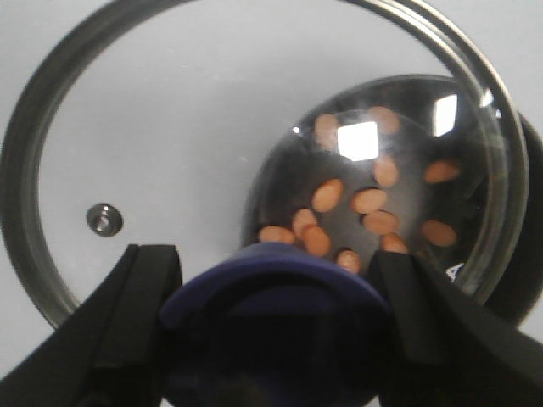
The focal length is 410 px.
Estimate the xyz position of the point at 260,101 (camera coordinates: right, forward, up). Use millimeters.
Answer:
(-8, 298, 60)

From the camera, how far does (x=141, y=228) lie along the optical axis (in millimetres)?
302

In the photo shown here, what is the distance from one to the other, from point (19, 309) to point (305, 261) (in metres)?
0.296

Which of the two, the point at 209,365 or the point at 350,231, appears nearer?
the point at 209,365

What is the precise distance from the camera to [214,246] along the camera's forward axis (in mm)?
308

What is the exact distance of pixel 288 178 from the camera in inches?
11.58

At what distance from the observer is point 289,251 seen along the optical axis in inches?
3.87

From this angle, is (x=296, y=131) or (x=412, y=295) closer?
(x=412, y=295)

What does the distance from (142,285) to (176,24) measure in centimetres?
24.0

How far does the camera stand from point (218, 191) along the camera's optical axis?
0.997 ft

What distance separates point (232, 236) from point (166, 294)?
0.214 metres

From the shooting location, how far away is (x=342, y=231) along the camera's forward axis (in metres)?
0.301

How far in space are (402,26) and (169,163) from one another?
0.617 feet

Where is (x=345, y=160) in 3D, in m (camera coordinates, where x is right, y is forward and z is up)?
(0.052, 0.295, 0.017)

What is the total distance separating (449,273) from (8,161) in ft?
0.918

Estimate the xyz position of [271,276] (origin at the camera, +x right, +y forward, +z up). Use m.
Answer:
(0.000, 0.088, -0.020)

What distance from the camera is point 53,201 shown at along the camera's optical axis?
29.5cm

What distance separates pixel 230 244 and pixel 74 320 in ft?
0.753

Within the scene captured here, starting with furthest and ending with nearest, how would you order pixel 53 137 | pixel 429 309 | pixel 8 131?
pixel 53 137
pixel 8 131
pixel 429 309

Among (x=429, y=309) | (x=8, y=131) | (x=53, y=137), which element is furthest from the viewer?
(x=53, y=137)

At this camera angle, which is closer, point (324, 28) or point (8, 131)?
point (8, 131)

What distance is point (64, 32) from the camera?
285 mm

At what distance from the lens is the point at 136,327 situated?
0.081 metres
